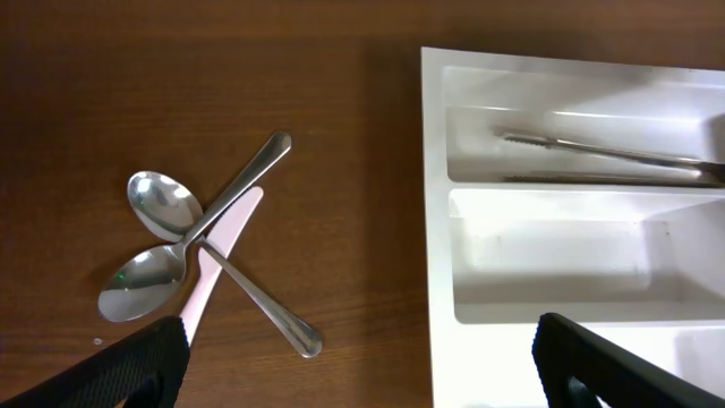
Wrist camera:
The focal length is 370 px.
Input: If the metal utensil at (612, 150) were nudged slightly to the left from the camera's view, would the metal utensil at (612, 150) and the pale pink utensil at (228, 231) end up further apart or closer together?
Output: Closer together
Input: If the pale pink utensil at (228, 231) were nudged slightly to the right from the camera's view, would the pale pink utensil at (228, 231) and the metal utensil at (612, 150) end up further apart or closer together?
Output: Closer together
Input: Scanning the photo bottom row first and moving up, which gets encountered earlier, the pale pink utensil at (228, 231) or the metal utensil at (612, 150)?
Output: The pale pink utensil
